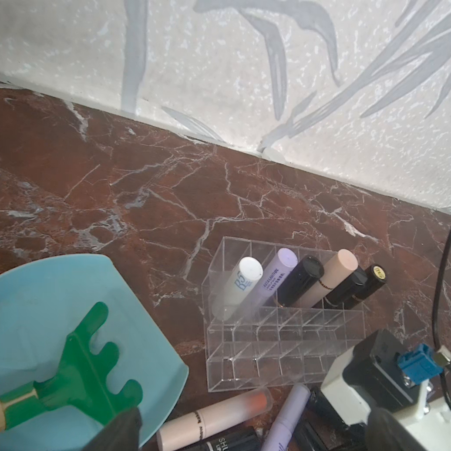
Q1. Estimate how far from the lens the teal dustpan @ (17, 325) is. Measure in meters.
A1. 0.209

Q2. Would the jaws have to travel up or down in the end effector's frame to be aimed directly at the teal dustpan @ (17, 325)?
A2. down

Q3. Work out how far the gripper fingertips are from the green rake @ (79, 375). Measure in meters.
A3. 0.158

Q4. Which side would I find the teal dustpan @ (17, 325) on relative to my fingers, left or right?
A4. left

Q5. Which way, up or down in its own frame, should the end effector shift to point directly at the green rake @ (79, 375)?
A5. down

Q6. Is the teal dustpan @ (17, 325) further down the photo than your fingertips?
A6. no

